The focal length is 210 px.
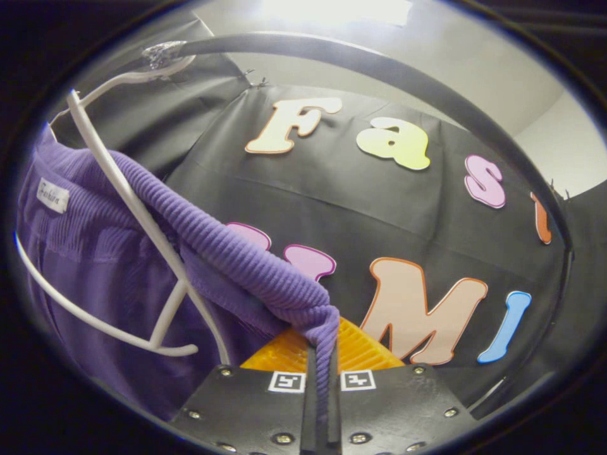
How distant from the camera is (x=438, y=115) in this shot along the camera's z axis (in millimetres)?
607

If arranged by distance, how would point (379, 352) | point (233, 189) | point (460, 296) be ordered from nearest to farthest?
point (379, 352) → point (460, 296) → point (233, 189)

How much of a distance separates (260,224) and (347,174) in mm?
261

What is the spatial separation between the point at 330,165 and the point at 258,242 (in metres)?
0.290

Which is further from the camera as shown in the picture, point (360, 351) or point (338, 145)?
point (338, 145)

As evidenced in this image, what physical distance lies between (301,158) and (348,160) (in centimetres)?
12.9

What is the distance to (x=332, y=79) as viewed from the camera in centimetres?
73.8

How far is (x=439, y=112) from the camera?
2.016 ft

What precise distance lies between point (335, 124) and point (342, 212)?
37.6 cm

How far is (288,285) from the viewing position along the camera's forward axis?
3.77 inches

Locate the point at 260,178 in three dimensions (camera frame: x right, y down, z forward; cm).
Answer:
(-11.6, -14.8, 51.9)

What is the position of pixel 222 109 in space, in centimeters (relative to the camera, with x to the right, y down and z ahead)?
(-36.3, -57.7, 68.4)

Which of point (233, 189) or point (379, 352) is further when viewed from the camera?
point (233, 189)

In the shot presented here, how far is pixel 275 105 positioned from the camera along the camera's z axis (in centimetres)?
67.5

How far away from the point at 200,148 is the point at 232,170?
199mm

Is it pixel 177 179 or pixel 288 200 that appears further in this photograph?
pixel 177 179

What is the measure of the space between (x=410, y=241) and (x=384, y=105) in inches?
25.17

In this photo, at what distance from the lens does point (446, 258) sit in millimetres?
383

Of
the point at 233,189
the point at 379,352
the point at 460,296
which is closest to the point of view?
the point at 379,352

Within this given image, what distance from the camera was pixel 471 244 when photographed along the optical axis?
0.386 m

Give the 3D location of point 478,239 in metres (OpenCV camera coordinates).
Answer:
(0.466, 0.032, 0.388)

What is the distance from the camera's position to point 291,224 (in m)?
0.459

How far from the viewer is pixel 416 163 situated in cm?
49.1
